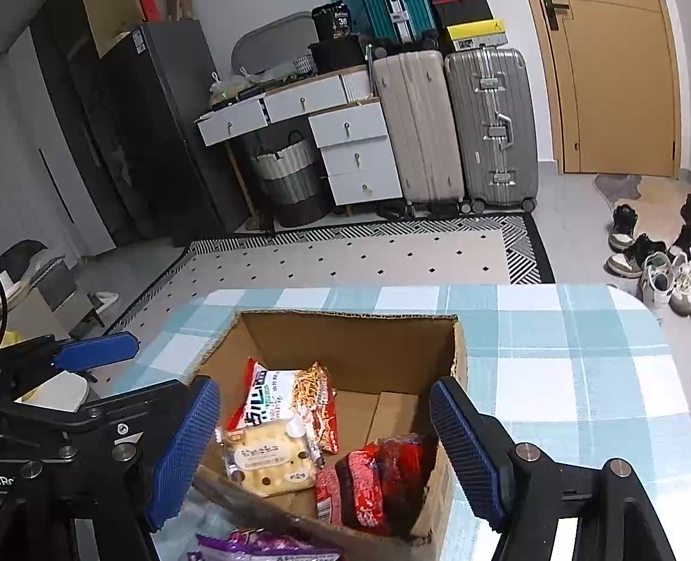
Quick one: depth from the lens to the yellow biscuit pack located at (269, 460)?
9.5 in
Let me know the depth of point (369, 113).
55.9 in
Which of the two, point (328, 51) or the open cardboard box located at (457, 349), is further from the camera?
Point (328, 51)
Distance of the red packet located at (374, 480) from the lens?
7.8 in
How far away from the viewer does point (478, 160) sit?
54.5 in
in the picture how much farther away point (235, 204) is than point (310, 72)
19.2 in
